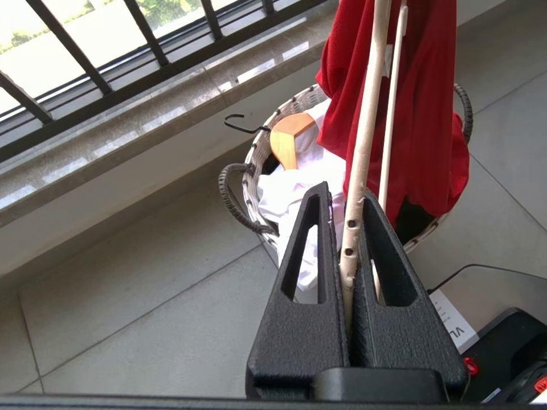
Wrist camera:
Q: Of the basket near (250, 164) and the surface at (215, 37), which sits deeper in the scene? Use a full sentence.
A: Of the basket near (250, 164) and the surface at (215, 37), the one sitting further away is the surface at (215, 37).
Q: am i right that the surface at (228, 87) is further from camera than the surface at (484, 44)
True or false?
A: false
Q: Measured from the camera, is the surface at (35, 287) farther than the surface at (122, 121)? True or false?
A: true
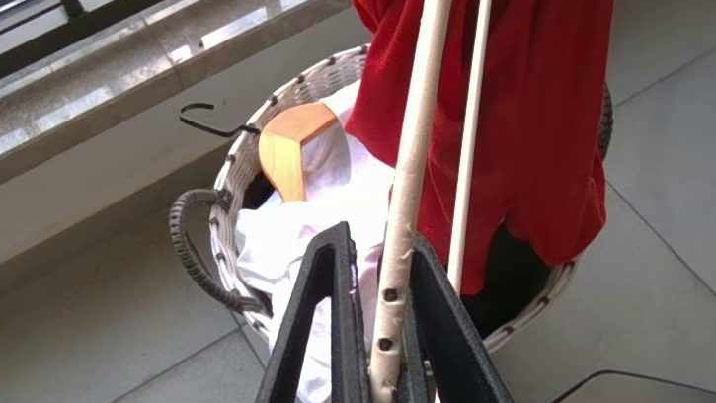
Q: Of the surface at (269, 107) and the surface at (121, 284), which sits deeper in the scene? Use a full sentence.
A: Of the surface at (269, 107) and the surface at (121, 284), the one sitting further away is the surface at (121, 284).
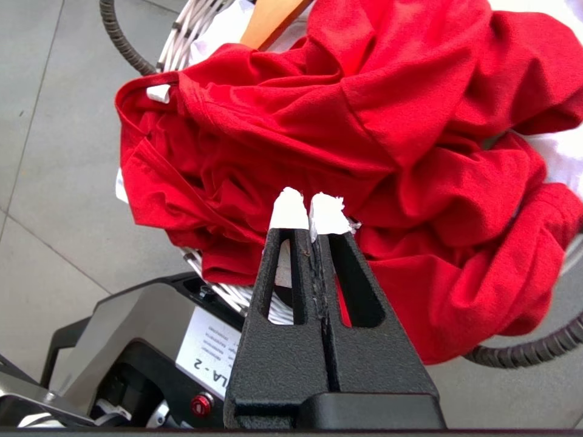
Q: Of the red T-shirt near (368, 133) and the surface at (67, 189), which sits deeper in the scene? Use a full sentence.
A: Of the red T-shirt near (368, 133) and the surface at (67, 189), the one sitting further away is the surface at (67, 189).
